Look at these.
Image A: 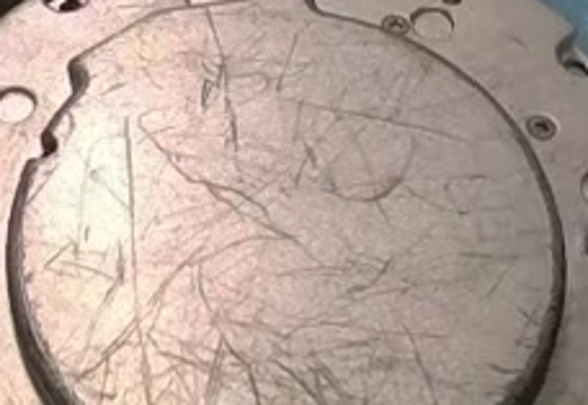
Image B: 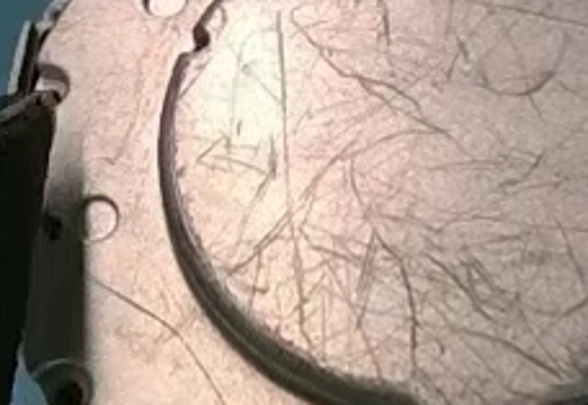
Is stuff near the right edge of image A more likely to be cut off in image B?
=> Yes.
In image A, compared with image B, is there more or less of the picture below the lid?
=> Less.
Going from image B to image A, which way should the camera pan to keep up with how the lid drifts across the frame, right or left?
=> Left.
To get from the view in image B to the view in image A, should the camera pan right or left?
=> Right.
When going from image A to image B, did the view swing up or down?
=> Down.
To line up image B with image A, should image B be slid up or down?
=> Down.
